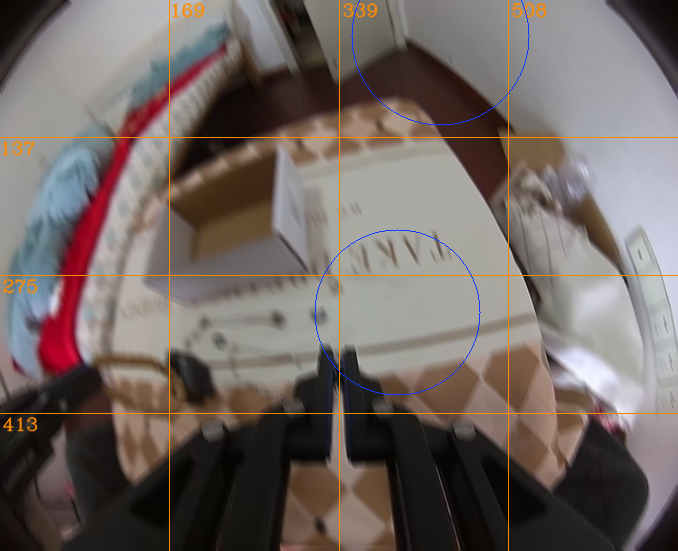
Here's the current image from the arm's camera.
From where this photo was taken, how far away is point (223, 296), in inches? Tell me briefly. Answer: 11.1 inches, roughly.
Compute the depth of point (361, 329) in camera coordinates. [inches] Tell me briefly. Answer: Depth: 9.0 inches.
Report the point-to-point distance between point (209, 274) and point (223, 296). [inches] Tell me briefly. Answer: ~1.9 inches
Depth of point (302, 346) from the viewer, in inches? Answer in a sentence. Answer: The depth is 9.3 inches.
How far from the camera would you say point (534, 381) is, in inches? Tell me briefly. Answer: About 6.6 inches.
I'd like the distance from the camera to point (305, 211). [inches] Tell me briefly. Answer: Roughly 11.6 inches from the viewpoint.
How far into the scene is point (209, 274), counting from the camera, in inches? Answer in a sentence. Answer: I'd estimate 9.4 inches.
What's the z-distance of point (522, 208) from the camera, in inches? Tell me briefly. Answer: 18.5 inches, roughly.
